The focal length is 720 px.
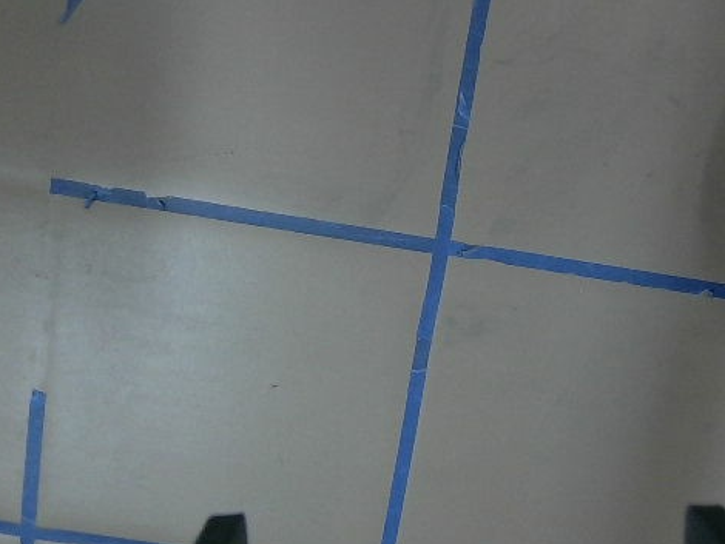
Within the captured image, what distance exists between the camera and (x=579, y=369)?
1.535 ft

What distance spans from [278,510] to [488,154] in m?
0.277

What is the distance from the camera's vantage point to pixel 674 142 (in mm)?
439

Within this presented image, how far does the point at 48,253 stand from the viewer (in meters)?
0.471

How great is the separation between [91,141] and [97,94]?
0.094ft

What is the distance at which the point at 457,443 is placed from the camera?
48.1cm

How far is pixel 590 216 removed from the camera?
45.0 centimetres

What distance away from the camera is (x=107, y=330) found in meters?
0.479

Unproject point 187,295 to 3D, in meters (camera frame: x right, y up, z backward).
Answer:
(-0.113, -0.015, -0.472)

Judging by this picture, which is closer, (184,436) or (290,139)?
(290,139)

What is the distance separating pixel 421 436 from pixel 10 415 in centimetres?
27.4

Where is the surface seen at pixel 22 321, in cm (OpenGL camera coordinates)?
(-22.0, -3.2, -48.0)

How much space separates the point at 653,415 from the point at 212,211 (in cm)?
32.0

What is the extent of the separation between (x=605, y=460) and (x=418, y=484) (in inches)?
5.03

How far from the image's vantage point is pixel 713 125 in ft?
1.432

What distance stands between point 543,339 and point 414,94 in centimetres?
17.9

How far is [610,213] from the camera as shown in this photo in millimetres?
449

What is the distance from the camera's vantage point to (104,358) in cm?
48.2

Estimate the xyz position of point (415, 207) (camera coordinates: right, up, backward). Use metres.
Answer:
(0.034, 0.041, -0.454)

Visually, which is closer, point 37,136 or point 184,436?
point 37,136

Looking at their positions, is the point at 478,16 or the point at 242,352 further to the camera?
the point at 242,352
